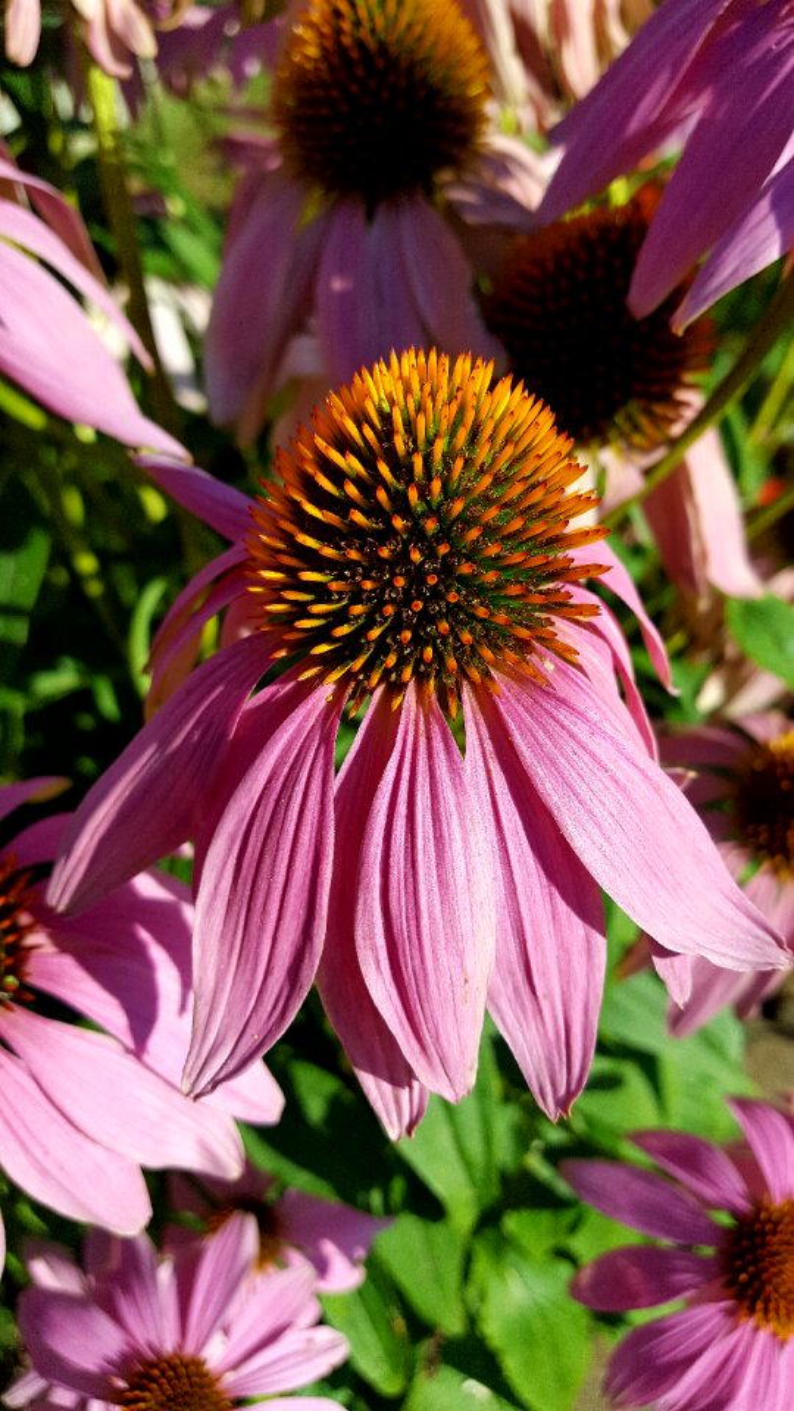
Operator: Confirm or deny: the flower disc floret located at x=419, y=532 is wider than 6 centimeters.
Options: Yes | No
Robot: No
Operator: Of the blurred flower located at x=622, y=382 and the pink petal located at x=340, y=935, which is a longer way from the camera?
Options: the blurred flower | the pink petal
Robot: the blurred flower
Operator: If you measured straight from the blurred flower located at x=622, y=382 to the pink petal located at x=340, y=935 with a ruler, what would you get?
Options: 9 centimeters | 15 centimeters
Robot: 9 centimeters
